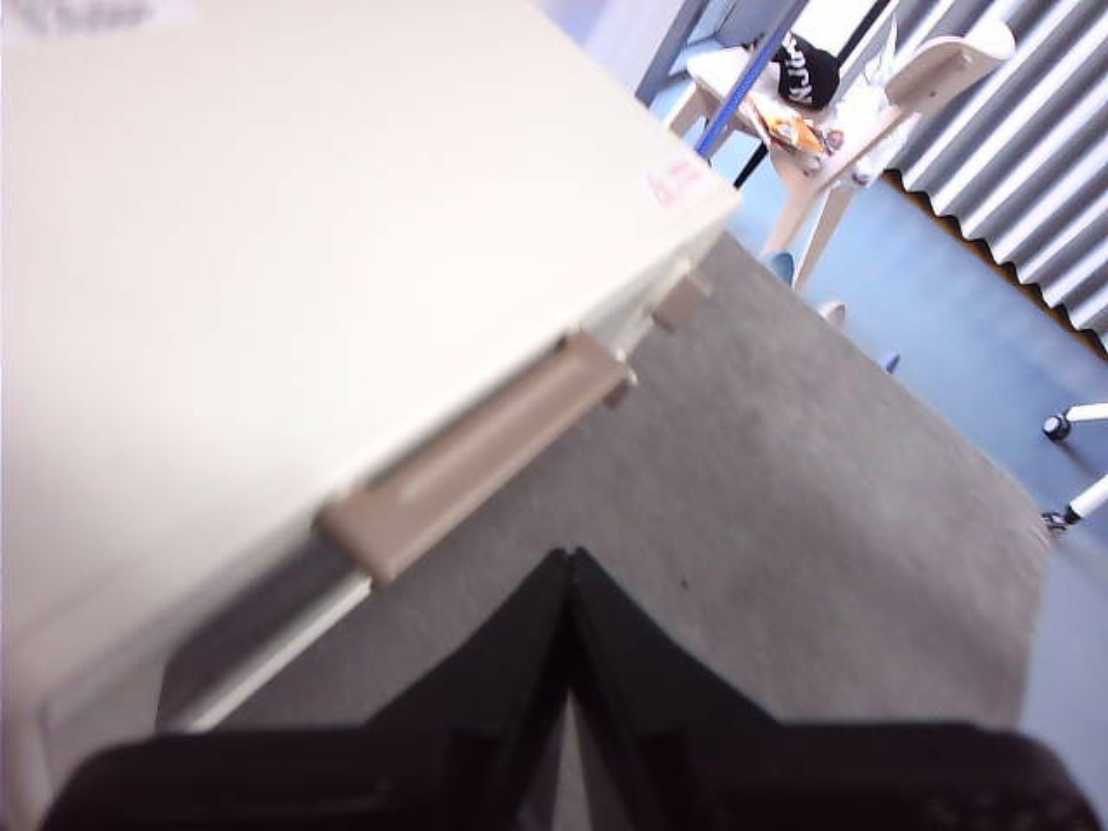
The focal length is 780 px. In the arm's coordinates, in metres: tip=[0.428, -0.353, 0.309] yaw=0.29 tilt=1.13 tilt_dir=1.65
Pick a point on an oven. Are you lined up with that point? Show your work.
Oven: at (262, 260)
Going straight down, the gripper lands at: (429, 770)
Gap right in the picture: about -0.071 m
Gap up in the picture: about 0.136 m
Picture right, in the arm's axes = (cos(yaw), sin(yaw)) = (cos(0.29), sin(0.29)) = (0.958, 0.286)
Picture up, in the arm's axes = (-sin(yaw), cos(yaw)) = (-0.286, 0.958)
Move = gap right * picture right + gap up * picture up = -0.071 * (0.958, 0.286) + 0.136 * (-0.286, 0.958) = (-0.107, 0.110) m
New position = tip + move = (0.428, -0.353) + (-0.107, 0.110) = (0.321, -0.243) m
Distance to move = sqrt((-0.107)^2 + 0.110^2) = 0.153 m
Lined up (within 0.02 m)? 0.153 >= 0.02, so no
